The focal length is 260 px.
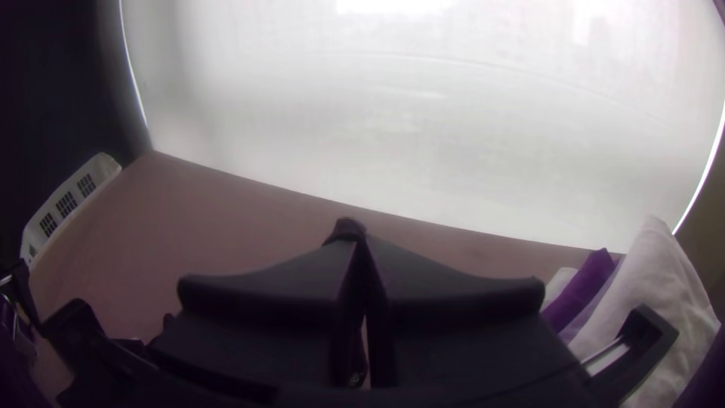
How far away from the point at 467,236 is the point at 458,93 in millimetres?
222

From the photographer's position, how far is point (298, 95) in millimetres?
489

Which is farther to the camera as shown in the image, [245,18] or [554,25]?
[245,18]

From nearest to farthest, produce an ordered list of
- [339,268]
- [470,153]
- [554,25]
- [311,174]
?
[339,268]
[554,25]
[470,153]
[311,174]

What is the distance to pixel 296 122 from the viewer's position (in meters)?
0.522

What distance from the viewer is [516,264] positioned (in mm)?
281

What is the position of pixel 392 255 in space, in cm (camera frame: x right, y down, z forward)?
(0.8, 2.3, 7.0)

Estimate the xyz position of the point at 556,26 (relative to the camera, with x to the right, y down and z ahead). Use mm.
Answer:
(290, -220, 258)

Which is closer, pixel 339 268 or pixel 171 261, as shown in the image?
pixel 339 268

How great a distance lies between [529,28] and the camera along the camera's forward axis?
0.282m

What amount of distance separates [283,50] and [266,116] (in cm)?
15.9

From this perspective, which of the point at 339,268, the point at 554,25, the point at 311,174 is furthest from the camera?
the point at 311,174

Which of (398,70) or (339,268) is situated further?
(398,70)

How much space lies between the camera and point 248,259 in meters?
0.312

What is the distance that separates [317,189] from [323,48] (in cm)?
31.5

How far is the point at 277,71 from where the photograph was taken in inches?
18.79

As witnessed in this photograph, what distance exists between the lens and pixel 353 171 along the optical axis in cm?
53.2

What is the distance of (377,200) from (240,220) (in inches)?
11.22

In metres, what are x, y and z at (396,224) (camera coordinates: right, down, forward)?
(0.047, 0.071, 0.359)

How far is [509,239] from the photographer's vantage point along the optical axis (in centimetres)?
31.7

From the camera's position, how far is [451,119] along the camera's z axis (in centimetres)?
40.7

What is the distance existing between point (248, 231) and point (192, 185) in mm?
210

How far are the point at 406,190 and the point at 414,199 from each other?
0.027m
